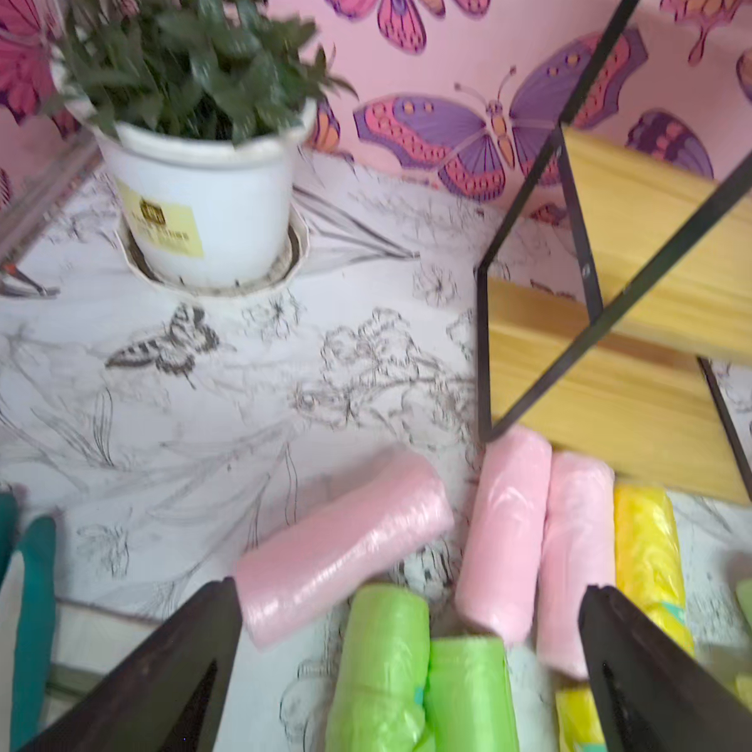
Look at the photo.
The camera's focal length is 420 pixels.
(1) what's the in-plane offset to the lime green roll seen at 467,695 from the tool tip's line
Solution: 3.0 cm right and 16.4 cm down.
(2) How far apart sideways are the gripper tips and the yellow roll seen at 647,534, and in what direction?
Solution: 17.6 cm right.
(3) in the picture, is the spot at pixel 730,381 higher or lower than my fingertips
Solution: Higher.
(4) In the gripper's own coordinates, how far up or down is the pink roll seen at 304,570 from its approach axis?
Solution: 11.8 cm down.
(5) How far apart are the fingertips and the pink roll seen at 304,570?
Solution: 17.0 cm.
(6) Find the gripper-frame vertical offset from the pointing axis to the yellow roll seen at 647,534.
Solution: 15.7 cm down.
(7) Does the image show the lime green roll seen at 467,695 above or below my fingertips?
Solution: Below.
